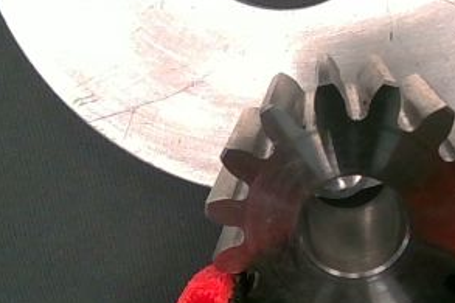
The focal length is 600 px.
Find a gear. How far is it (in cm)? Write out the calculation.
Location: (316, 218)
Opposite edges: (260, 294), (446, 104)
Size in pixels = √((446 - 260)² + (294 - 104)²) = 266 px
Actual size ≈ 3.8 cm
Distance = focal length × actual size / size in pixels = 600 × 3.8 / 266 = 8.6 cm
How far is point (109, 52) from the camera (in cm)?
14.0
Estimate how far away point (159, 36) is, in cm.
13.9
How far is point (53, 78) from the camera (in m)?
0.143
